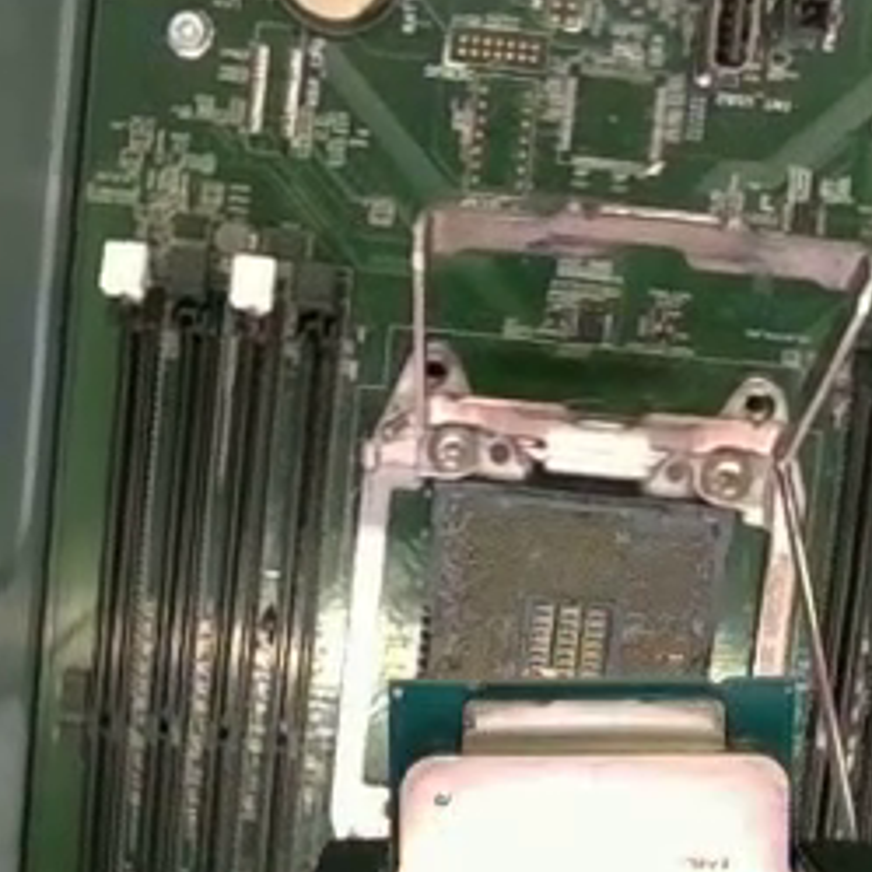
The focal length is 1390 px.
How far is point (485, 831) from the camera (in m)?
0.149
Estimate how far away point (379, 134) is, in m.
0.236
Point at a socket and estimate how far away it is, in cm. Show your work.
Position in the image: (572, 593)
Endpoints: (427, 580), (728, 598)
Size in the image = √((728 − 427)² + (598 − 580)²) = 302 px
True size ≈ 5.2 cm
Distance = focal length × true size ÷ size in the image = 1390 × 5.2 ÷ 302 = 23.9 cm
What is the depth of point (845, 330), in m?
0.235
